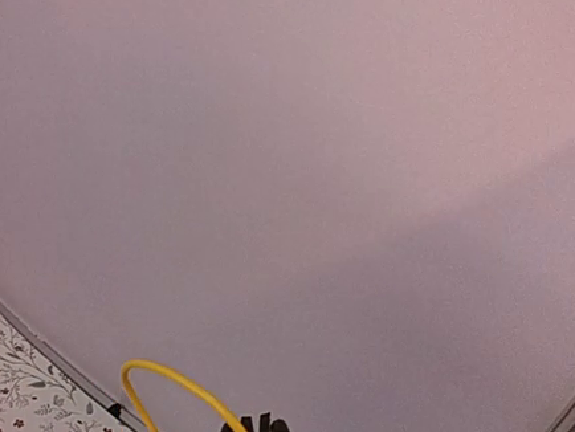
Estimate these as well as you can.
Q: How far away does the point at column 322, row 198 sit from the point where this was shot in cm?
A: 51.2
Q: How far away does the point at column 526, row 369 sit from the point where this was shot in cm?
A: 46.0
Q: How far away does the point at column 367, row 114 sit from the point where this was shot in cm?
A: 47.6
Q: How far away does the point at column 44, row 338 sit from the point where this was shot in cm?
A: 75.6
